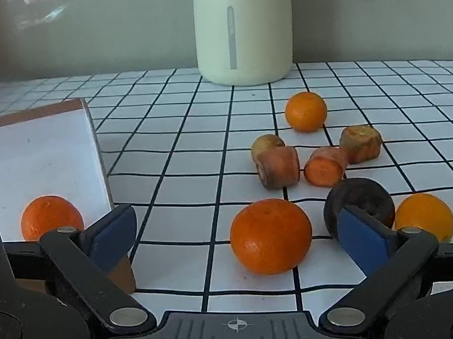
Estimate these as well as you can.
| the orange near (272, 231) width | 4.2 centimetres |
| closer one (the orange near (272, 231), the cardboard box near (43, 149)) | the orange |
